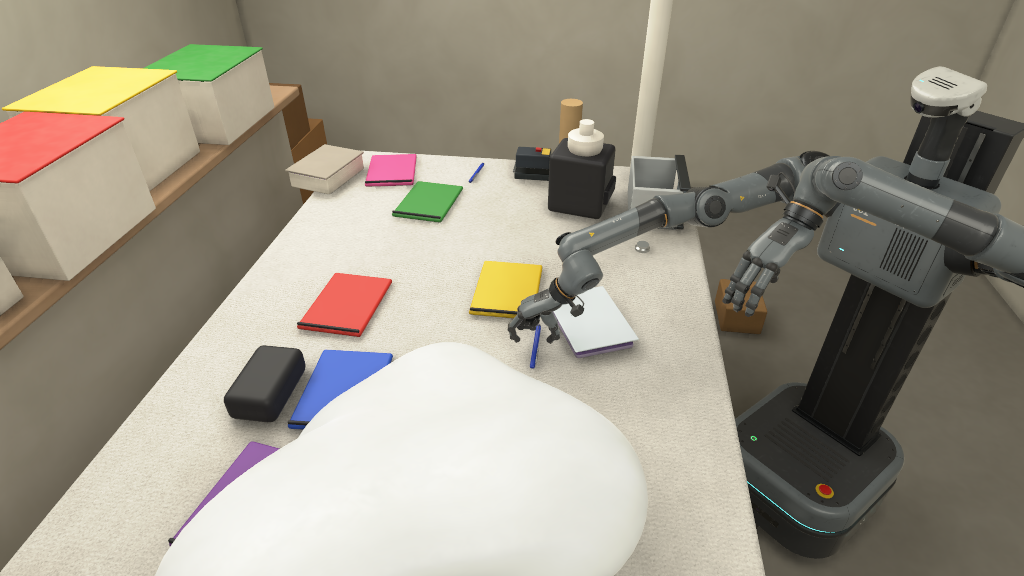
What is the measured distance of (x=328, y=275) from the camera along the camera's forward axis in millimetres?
1754

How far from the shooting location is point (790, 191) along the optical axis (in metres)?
1.465

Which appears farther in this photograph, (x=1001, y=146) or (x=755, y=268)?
(x=1001, y=146)

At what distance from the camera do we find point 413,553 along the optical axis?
0.801m

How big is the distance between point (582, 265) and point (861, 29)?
2.733 m

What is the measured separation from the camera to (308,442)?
3.331 ft

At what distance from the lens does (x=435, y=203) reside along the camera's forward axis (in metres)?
2.058

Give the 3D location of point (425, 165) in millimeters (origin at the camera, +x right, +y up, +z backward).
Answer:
(-322, 455, -2318)

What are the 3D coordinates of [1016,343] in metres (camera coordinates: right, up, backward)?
(2.144, -0.236, -2.651)

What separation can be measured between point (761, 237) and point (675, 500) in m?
0.511

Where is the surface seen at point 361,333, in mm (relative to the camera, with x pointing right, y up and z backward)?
(-372, -113, -1542)

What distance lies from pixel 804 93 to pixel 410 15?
2.185 m

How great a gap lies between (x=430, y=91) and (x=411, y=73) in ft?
0.475

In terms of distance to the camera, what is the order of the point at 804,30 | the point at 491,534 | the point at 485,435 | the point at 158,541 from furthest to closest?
the point at 804,30 → the point at 158,541 → the point at 485,435 → the point at 491,534

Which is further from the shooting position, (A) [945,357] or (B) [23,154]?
(A) [945,357]

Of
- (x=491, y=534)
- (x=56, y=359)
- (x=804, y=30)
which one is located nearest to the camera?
(x=491, y=534)

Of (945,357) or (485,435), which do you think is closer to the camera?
(485,435)

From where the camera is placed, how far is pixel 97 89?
1803mm

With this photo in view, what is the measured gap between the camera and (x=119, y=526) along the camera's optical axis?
1128mm

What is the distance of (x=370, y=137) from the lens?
388.6cm

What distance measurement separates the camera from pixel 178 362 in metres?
1.471

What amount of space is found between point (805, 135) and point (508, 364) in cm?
283.3

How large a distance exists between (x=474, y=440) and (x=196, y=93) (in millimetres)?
1687
